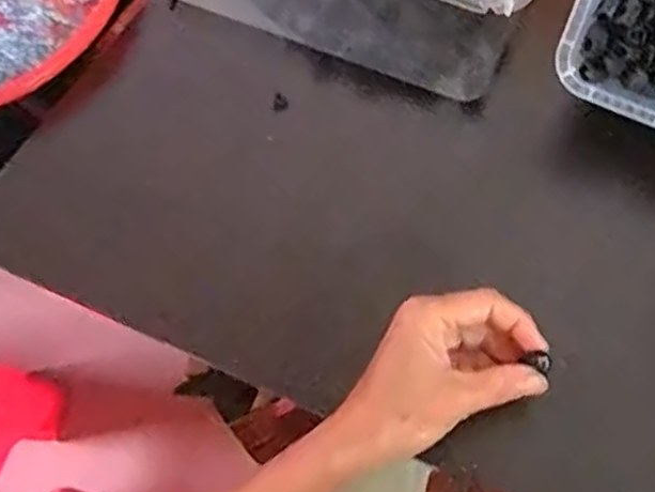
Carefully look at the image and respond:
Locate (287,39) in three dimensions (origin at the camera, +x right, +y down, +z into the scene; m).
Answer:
(-0.025, -0.149, 0.515)

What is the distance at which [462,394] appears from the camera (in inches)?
14.78

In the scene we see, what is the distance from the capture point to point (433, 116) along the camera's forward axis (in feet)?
1.698

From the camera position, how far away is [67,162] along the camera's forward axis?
0.513 metres

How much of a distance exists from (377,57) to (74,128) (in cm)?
21.3

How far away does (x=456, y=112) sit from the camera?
0.521 m

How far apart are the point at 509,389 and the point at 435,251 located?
18.9 cm

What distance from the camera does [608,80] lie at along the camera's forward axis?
422 mm

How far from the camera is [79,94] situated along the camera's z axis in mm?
561

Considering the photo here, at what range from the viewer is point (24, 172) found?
0.511 meters

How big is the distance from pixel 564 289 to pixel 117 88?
0.379 m

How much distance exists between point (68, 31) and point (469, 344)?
368 millimetres

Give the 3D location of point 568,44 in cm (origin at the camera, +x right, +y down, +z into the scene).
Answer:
(14.9, -12.4, 41.4)

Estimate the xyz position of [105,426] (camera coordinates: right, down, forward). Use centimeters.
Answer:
(-32.1, 26.6, 123.7)

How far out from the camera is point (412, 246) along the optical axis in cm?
55.0

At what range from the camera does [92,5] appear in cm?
55.0
